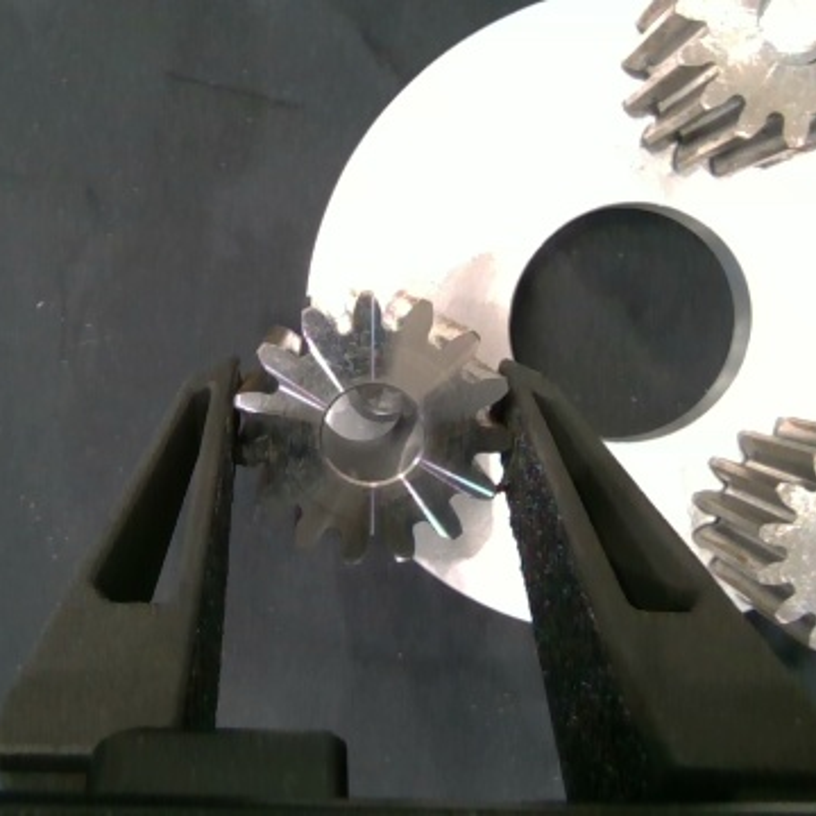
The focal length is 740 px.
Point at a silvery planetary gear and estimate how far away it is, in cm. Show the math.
Pixel: (372, 429)
Edge pixels: (360, 557), (377, 299)
Size in the image = √((377 - 360)² + (557 - 299)²) = 259 px
Real size ≈ 4.2 cm
Depth = focal length · real size / size in the image = 740 · 4.2 / 259 = 12.0 cm
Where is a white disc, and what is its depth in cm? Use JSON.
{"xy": [502, 150], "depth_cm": 15.6}
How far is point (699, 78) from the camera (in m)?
0.130
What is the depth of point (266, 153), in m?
0.164
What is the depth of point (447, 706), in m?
0.179
